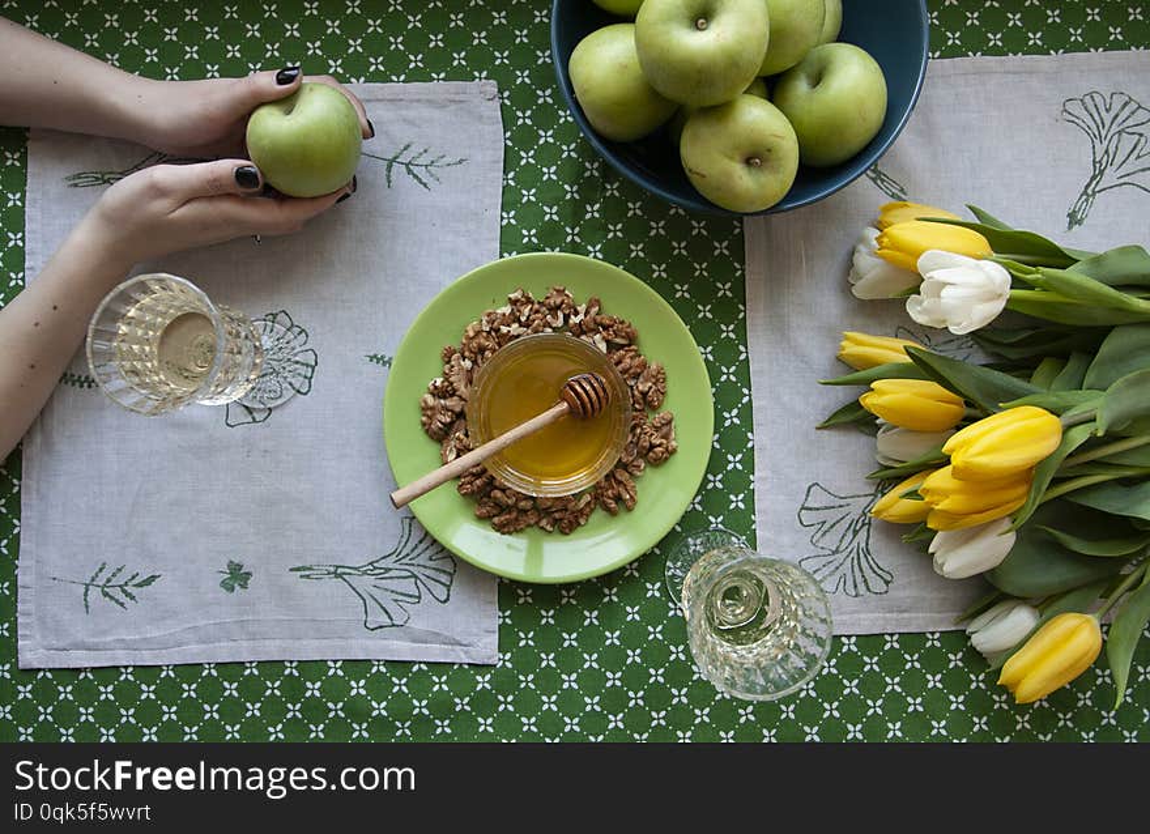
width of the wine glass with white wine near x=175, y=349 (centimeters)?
Roughly 8.5 cm.
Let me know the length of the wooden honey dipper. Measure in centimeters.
Roughly 15.4 cm.
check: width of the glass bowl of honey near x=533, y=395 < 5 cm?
No.
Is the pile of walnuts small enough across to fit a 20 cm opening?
Yes.
